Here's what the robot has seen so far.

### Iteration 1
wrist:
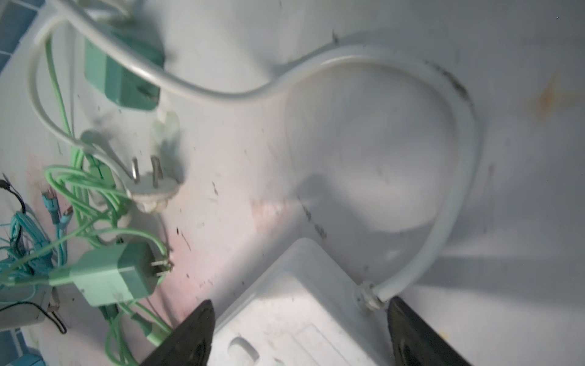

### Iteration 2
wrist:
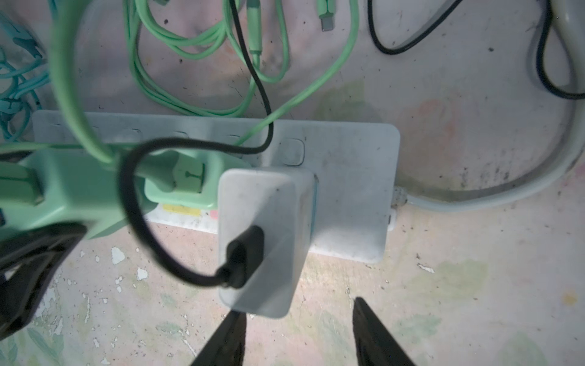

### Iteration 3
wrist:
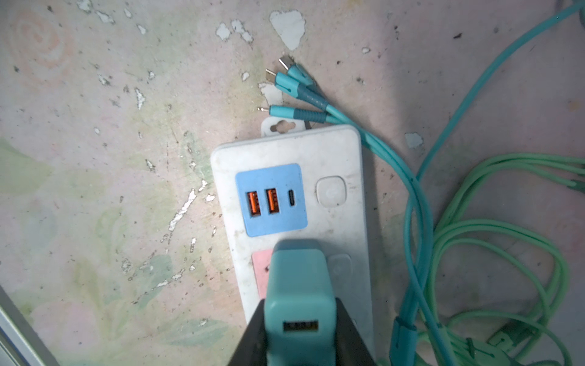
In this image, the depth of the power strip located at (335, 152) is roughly 10 centimetres.
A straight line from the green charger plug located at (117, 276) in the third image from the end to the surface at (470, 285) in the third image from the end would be 23 centimetres long.
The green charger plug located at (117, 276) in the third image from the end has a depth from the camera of 16 centimetres.
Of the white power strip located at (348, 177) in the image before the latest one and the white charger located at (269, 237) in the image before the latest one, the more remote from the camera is the white power strip.
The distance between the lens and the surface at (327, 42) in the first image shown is 10 centimetres.
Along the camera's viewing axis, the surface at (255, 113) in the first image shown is 12 centimetres out.
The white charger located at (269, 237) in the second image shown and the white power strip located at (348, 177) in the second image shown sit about 6 centimetres from each other.
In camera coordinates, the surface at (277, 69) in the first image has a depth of 11 centimetres.
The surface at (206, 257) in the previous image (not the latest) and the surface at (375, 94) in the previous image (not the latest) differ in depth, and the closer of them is the surface at (375, 94) in the previous image (not the latest).
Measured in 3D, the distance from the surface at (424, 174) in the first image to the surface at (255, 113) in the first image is 9 centimetres.
